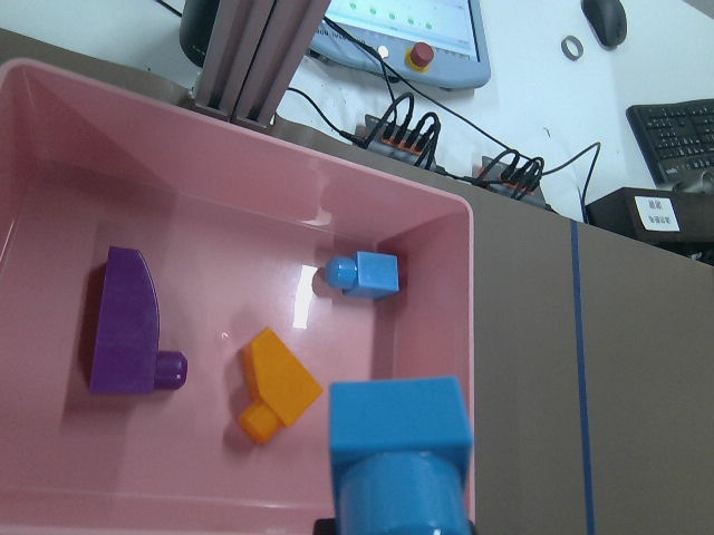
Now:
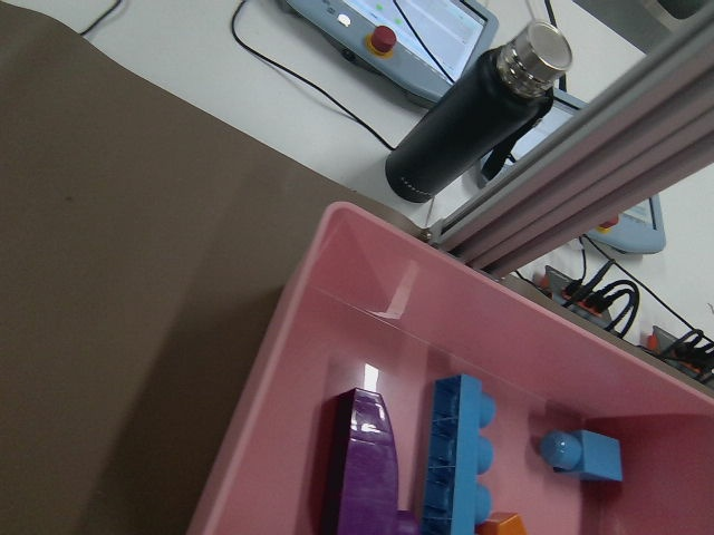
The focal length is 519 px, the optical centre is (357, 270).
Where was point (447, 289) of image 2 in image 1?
[173, 136]
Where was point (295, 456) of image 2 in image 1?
[65, 319]
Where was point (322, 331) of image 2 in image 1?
[80, 203]
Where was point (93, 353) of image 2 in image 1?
out of view
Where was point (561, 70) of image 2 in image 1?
out of view
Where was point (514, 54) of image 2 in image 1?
out of view
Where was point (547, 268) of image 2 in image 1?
[367, 117]
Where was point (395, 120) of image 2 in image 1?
out of view
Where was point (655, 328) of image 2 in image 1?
[483, 158]
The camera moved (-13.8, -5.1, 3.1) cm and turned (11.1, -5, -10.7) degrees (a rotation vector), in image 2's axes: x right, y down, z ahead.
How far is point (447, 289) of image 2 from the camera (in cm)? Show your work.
Match in image 1: (173, 136)
Lens distortion: small
Without the rotation = (173, 136) rotated by (-11.1, 5, 10.7) degrees = (245, 215)
Disparity in x = 245 - 447 = -202 px
Pixels from centre = 245 - 357 = -112 px
Depth = (focal length * move right - pixels from centre * move ahead) / disparity = (519 * (-13.8) - (-112) * 3.1) / (-202) = (-7162.2 - (-347.2)) / (-202) = -6815 / (-202) = 33.7 cm
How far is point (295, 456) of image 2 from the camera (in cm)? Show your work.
Match in image 1: (65, 319)
Lens distortion: small
Without the rotation = (65, 319) rotated by (-11.1, 5, 10.7) degrees = (102, 367)
Disparity in x = 102 - 295 = -193 px
Pixels from centre = 102 - 357 = -255 px
Depth = (focal length * move right - pixels from centre * move ahead) / disparity = (519 * (-13.8) - (-255) * 3.1) / (-193) = (-7162.2 - (-790.5)) / (-193) = -6371.7 / (-193) = 33.0 cm
